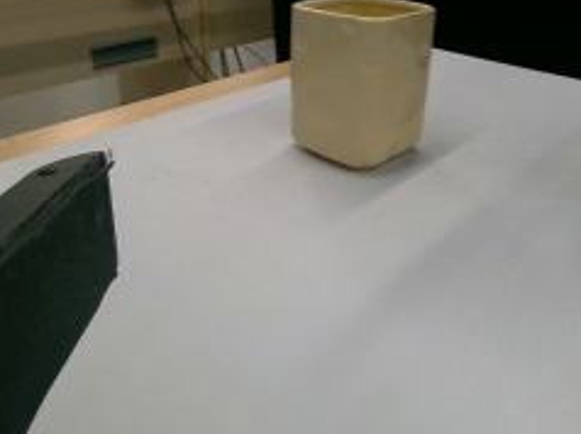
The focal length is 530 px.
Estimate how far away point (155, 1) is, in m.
1.567
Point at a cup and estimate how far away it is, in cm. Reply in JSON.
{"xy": [360, 35], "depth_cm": 33.3}
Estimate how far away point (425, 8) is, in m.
0.372
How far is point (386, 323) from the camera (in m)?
0.242
